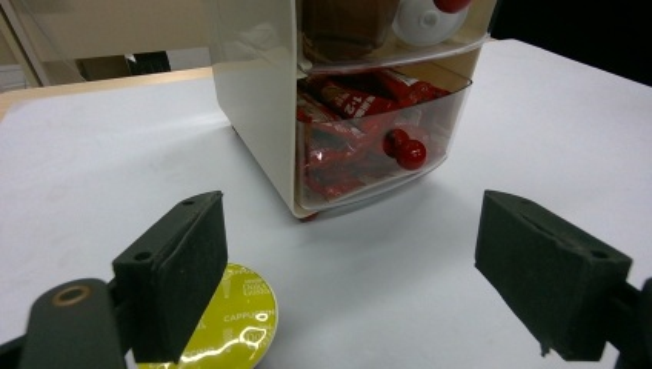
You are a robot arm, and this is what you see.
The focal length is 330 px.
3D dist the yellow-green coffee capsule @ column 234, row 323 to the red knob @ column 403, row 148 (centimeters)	12
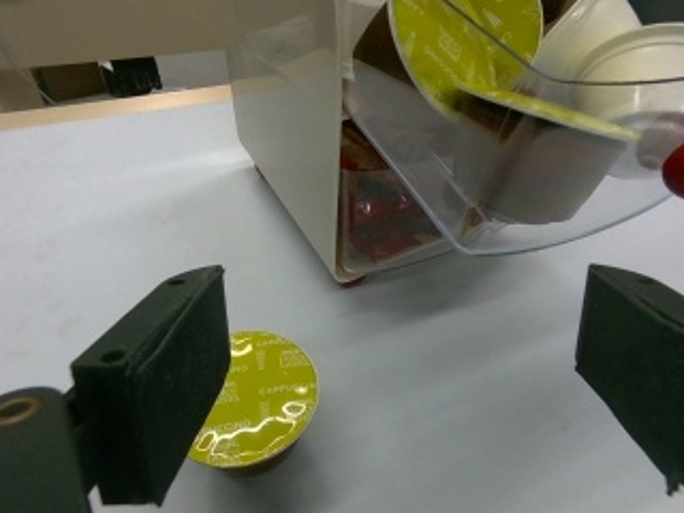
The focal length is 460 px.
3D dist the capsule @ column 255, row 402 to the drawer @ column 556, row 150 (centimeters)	12
